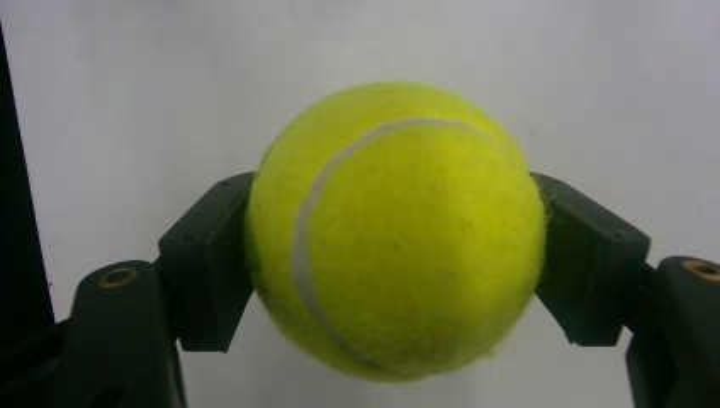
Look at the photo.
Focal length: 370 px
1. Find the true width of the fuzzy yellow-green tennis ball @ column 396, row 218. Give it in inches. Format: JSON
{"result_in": 2.6}
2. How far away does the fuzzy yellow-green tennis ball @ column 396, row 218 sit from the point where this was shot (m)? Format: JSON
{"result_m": 0.066}
